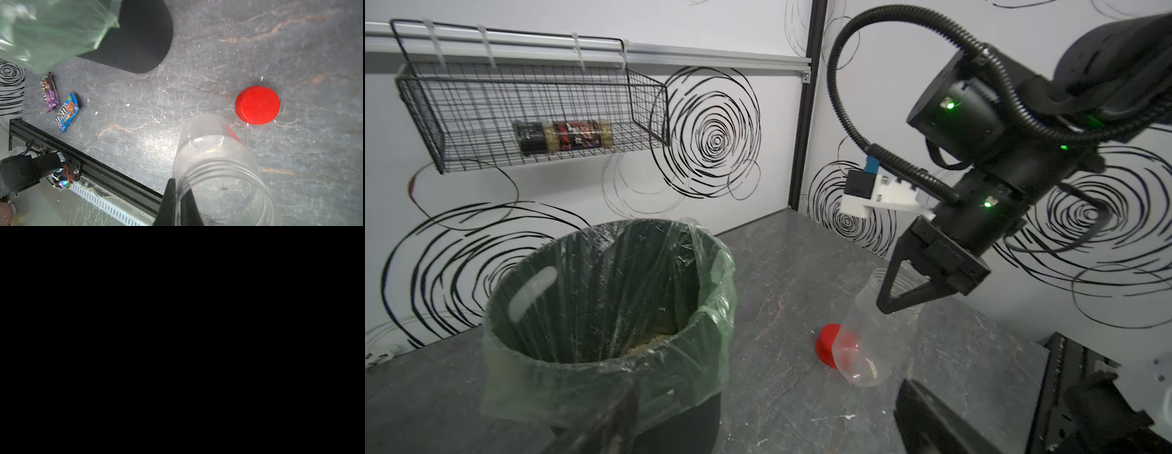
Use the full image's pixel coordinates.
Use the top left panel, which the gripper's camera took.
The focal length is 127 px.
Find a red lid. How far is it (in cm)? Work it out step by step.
Position in the image: (258, 105)
Edges: (258, 86), (258, 124)
Apparent size = 124 - 86 = 38 px
Actual size ~ 6.6 cm
Distance from the camera = focal length * actual size / apparent size = 127 * 6.6 / 38 = 22.1 cm
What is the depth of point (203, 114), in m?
0.287
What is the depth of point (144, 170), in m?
0.347
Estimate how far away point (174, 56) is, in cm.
30.0
